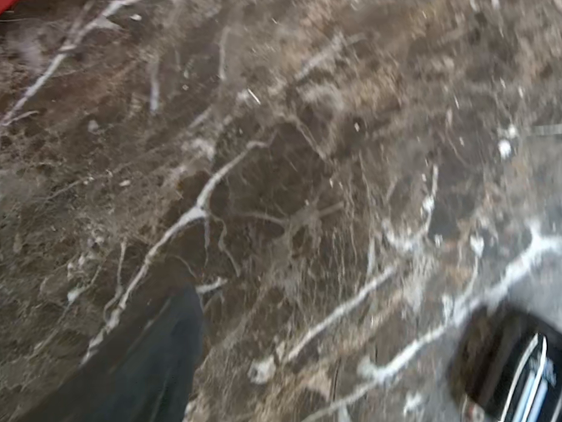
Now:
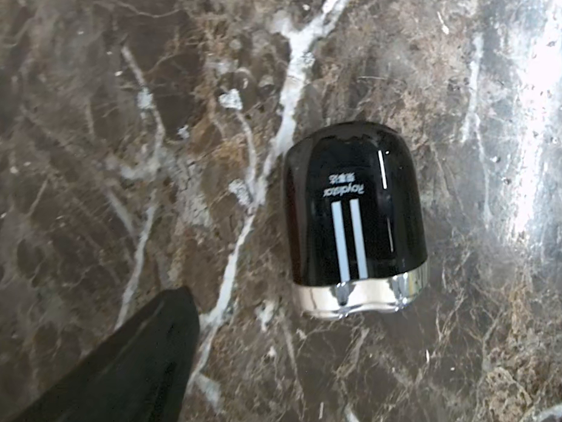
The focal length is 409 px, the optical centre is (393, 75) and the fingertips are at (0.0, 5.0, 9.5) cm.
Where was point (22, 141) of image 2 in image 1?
[346, 171]
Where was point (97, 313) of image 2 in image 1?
[314, 306]
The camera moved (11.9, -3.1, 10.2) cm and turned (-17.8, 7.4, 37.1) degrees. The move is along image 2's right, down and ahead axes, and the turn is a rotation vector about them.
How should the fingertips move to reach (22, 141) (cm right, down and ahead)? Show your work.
Match in image 1: (346, 171)
Lens distortion: small
With the camera's turn undone = (346, 171) rotated by (17.8, -7.4, -37.1) degrees = (324, 76)
Parallax in x = 324 - 22 = 302 px
Pixels from centre = 324 - 393 = -69 px
Depth = (focal length × move right - pixels from centre × move ahead) / parallax = (409 × 11.9 - (-69) × 10.2) / 302 = (4867.1 - (-703.8)) / 302 = 5570.9 / 302 = 18.4 cm
Right of the camera ≈ -16.7 cm
Down from the camera ≈ 2.8 cm
From the fingertips = (right, down, depth) - fingertips = (-16.7, 2.8, 18.4) - (0.0, 5.0, 9.5) = (-16.7, -2.2, 8.9) cm
Between the fingers? no
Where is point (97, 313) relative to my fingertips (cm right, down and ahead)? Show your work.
Match in image 1: (314, 306)
Lens distortion: small
With the camera's turn undone = (314, 306) rotated by (17.8, -7.4, -37.1) degrees = (377, 184)
Parallax in x = 377 - 97 = 280 px
Pixels from centre = 377 - 393 = -16 px
Depth = (focal length × move right - pixels from centre × move ahead) / parallax = (409 × 11.9 - (-16) × 10.2) / 280 = (4867.1 - (-163.2)) / 280 = 5030.3 / 280 = 18.0 cm
Right of the camera ≈ -13.1 cm
Down from the camera ≈ 9.8 cm
From the fingertips = (right, down, depth) - fingertips = (-13.1, 9.8, 18.0) - (0.0, 5.0, 9.5) = (-13.1, 4.8, 8.5) cm
Between the fingers? no
